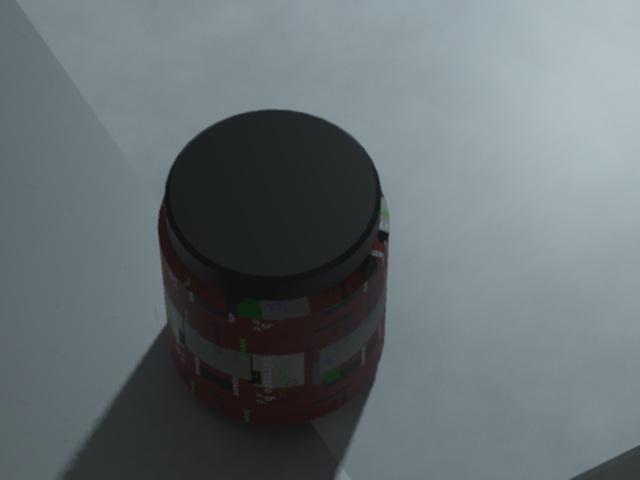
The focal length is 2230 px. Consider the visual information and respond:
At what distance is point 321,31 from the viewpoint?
999mm

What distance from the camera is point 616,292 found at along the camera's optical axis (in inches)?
36.13

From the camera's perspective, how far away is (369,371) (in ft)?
2.887

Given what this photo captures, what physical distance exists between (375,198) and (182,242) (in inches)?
2.86

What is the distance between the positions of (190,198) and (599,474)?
0.197m

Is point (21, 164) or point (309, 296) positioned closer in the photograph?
point (309, 296)

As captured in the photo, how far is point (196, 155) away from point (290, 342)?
0.078m

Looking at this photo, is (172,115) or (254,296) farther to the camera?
(172,115)

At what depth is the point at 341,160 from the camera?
2.719ft

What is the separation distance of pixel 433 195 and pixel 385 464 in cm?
13.2

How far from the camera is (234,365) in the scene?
843 mm

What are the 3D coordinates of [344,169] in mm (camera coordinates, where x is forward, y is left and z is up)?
(826, -9, 26)

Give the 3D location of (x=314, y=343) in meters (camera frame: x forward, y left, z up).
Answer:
(0.830, 0.002, -0.038)

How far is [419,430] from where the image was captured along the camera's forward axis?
88.0cm

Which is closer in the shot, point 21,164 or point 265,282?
point 265,282

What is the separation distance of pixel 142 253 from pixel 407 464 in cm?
14.7

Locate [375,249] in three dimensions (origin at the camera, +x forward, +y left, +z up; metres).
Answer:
(0.826, -0.021, -0.004)

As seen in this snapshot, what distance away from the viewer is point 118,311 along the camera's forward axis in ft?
2.991

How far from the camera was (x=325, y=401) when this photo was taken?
34.17 inches

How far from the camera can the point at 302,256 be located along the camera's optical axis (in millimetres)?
804

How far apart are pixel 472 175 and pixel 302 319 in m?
0.165
